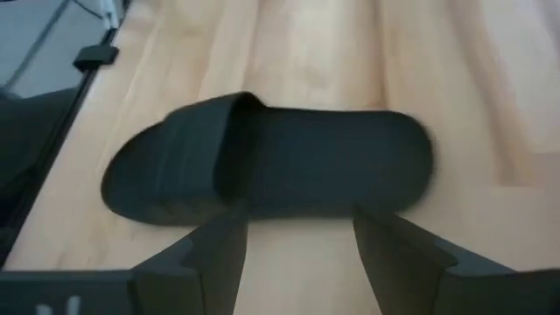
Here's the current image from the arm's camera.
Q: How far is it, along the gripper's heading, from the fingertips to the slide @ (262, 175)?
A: That'd be 0.09 m.
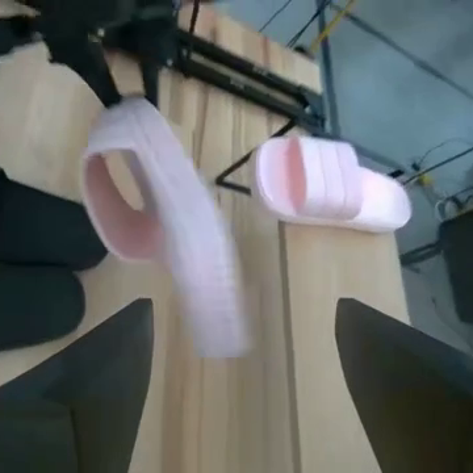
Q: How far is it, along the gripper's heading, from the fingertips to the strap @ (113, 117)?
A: That'd be 0.21 m.
